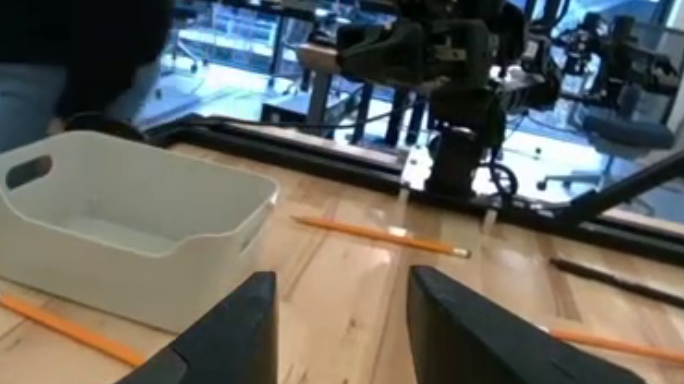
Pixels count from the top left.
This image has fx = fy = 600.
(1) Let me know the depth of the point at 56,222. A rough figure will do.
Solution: Around 47 cm
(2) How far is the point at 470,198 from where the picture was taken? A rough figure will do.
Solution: Around 75 cm
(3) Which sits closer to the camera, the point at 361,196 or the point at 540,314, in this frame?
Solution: The point at 540,314
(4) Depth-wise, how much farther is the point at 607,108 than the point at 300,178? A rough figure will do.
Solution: Around 129 cm
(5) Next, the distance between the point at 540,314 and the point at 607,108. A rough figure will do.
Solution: Around 170 cm
